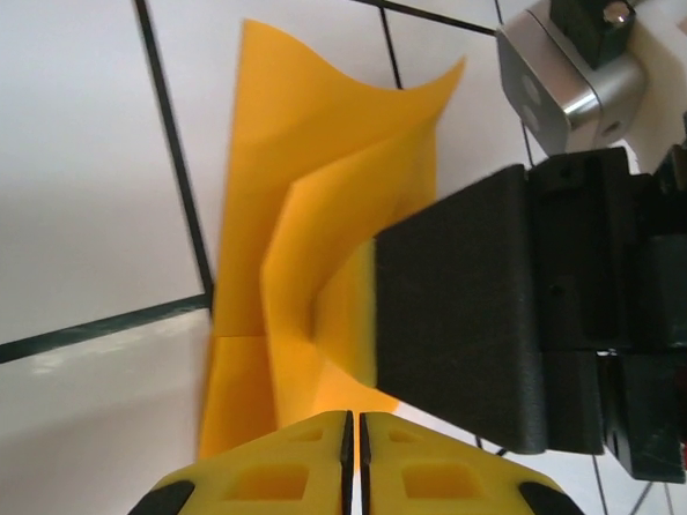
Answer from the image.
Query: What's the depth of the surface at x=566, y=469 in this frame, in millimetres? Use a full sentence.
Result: The surface at x=566, y=469 is at a depth of 236 millimetres.
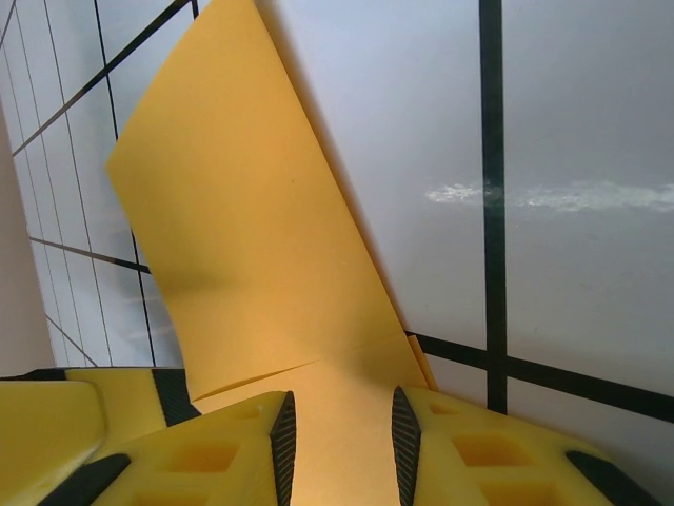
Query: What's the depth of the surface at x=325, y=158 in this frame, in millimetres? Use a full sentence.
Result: The surface at x=325, y=158 is at a depth of 102 millimetres.
